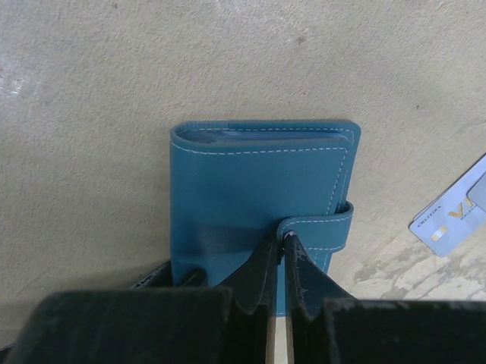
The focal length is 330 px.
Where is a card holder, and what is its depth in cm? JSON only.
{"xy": [260, 172], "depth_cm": 13.2}
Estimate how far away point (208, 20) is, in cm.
10.8
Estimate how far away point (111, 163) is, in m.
0.122
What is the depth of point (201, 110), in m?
0.122
